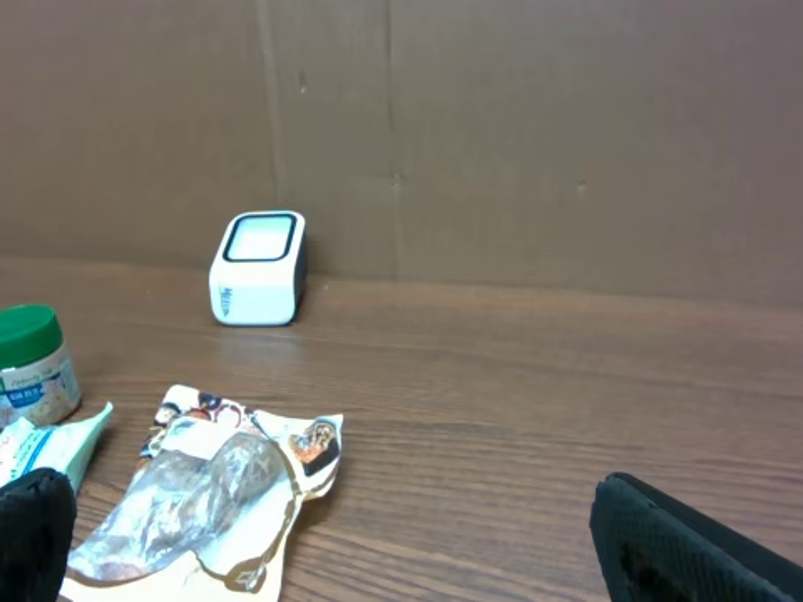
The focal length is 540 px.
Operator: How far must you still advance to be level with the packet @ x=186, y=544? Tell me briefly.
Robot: 14.2 cm forward.
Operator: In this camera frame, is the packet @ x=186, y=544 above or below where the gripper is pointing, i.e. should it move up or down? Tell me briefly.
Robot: Down in the wrist-cam view.
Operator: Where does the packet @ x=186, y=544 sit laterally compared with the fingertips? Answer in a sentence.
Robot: It's 8.3 cm left.
